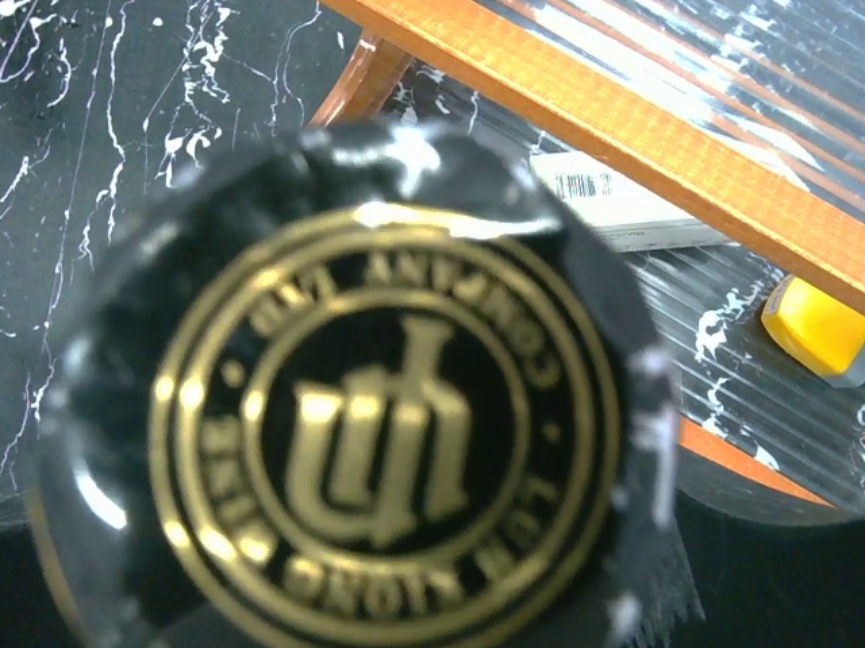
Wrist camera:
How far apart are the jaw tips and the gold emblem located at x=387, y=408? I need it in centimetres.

9.0

